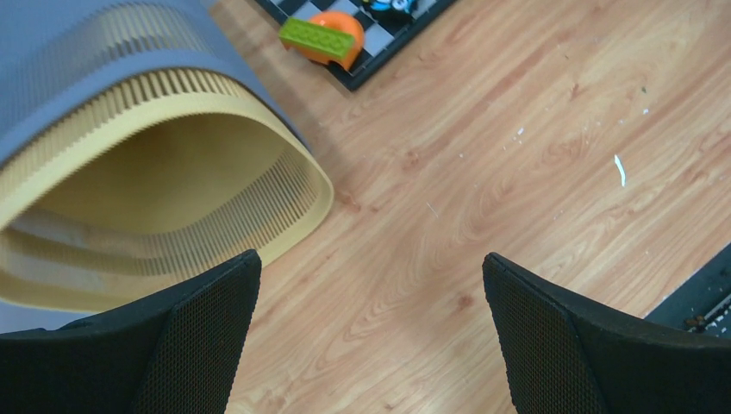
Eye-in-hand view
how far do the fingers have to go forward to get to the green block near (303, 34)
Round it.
38 cm.
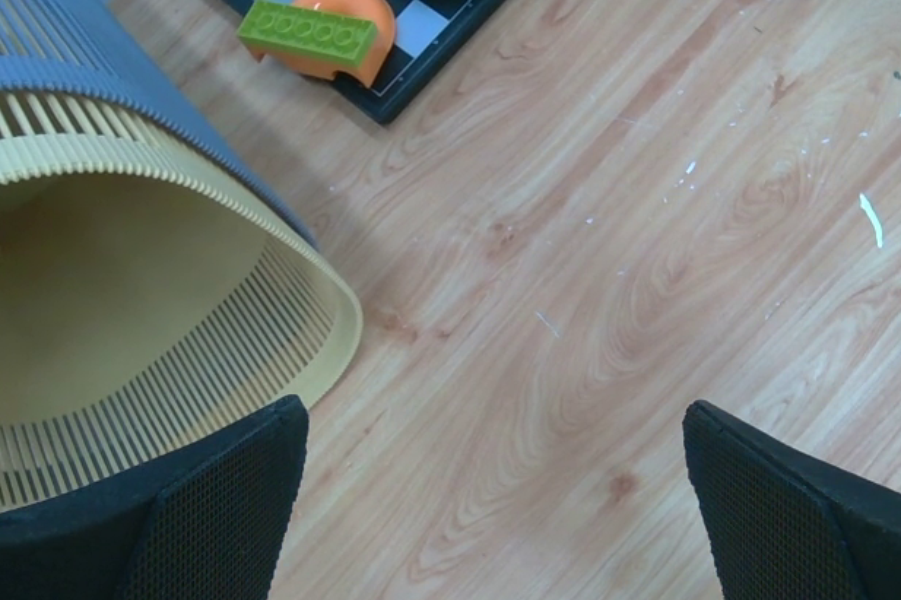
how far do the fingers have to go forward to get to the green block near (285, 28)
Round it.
35 cm.
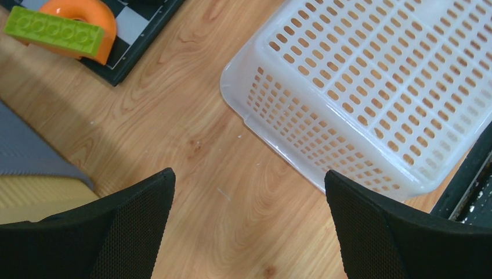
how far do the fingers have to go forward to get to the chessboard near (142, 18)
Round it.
22 cm.
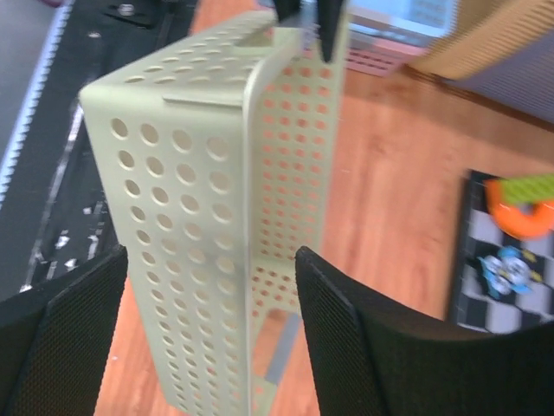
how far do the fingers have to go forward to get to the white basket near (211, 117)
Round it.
3 cm.
